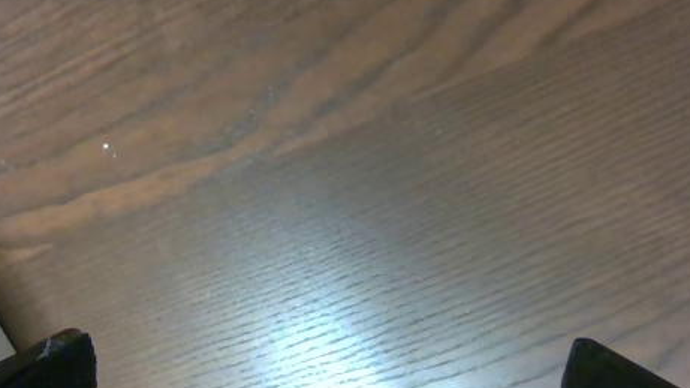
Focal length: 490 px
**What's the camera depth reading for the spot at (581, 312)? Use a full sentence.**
By my estimate, the spot at (581, 312) is 25.9 centimeters from the camera.

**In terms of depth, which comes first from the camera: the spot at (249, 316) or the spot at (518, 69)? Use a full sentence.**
Between the spot at (249, 316) and the spot at (518, 69), the one more in the foreground is the spot at (518, 69).

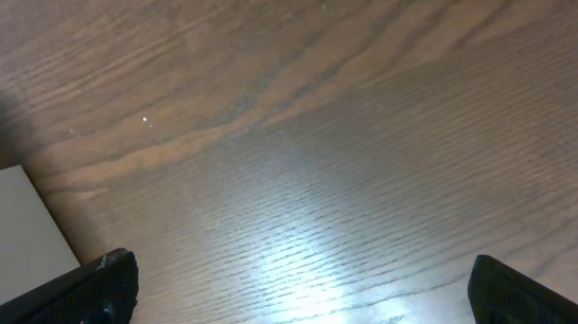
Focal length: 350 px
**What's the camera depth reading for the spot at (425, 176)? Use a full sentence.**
By my estimate, the spot at (425, 176) is 24.6 centimeters from the camera.

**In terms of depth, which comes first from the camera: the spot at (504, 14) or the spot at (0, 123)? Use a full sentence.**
Between the spot at (504, 14) and the spot at (0, 123), the one more in the foreground is the spot at (504, 14).

